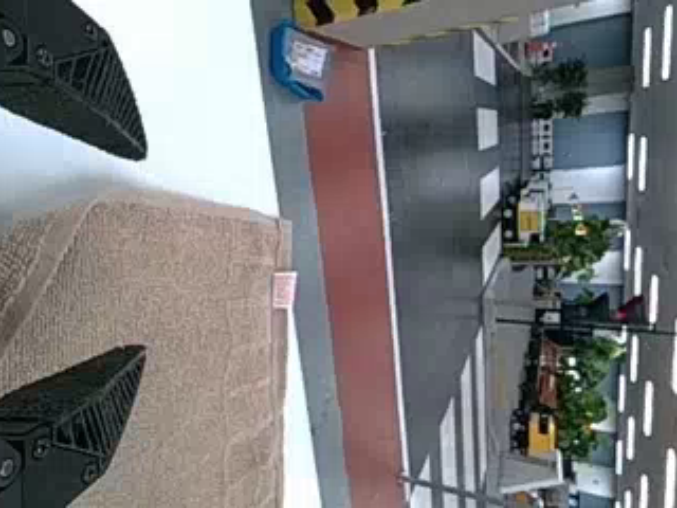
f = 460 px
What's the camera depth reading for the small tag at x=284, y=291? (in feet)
Roughly 1.1 feet
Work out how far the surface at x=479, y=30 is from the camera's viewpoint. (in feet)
Roughly 20.2 feet
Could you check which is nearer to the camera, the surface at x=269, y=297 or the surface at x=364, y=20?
The surface at x=269, y=297
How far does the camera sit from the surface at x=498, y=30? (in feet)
Roughly 23.0 feet
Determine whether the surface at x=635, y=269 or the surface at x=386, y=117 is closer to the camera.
The surface at x=386, y=117
